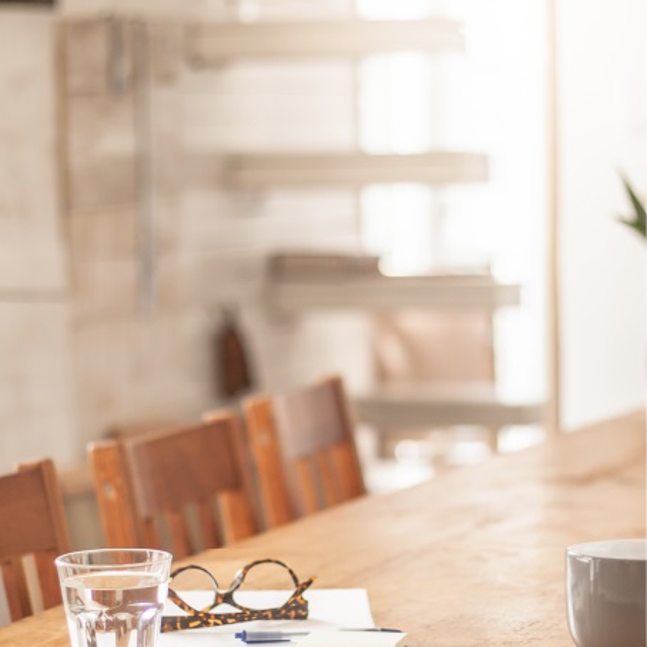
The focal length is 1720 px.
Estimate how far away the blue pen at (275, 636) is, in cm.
160.8
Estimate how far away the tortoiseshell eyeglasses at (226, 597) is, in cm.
176.5
